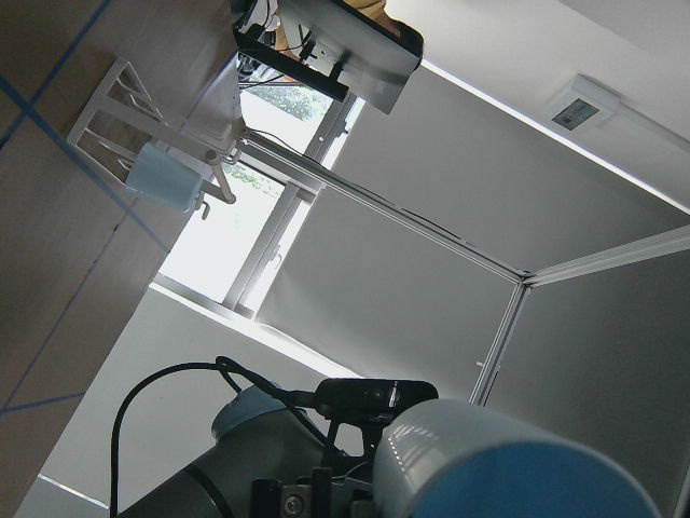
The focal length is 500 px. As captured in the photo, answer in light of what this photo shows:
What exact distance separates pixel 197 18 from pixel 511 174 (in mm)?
2379

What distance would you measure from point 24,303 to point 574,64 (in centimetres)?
242.7

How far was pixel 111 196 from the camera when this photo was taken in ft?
2.730

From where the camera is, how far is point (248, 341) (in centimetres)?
242.8

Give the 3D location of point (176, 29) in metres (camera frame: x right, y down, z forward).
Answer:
(-0.257, -0.352, 0.759)

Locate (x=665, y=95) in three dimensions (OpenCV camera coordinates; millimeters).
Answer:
(1437, -746, 2240)

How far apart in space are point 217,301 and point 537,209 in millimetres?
1854

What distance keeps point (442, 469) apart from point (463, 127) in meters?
2.902

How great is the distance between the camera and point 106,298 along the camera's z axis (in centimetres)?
103.9

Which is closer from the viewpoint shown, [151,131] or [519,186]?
[151,131]

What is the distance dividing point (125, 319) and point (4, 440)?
39.3 centimetres

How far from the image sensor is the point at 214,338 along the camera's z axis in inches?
95.25

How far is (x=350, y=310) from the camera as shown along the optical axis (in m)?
2.637

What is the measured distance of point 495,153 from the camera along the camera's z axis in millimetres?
2872

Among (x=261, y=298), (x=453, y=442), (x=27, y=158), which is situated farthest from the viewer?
(x=261, y=298)

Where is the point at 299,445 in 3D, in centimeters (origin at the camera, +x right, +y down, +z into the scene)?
(-3.9, 15.5, 42.5)

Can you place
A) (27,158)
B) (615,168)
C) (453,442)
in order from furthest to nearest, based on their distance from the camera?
(615,168), (27,158), (453,442)

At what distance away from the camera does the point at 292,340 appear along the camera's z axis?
260.9 cm

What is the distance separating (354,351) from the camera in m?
2.613

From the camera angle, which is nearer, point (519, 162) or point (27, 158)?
point (27, 158)

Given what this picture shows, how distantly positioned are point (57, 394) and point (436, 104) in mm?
2449

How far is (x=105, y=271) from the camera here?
37.87 inches

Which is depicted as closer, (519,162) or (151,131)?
(151,131)
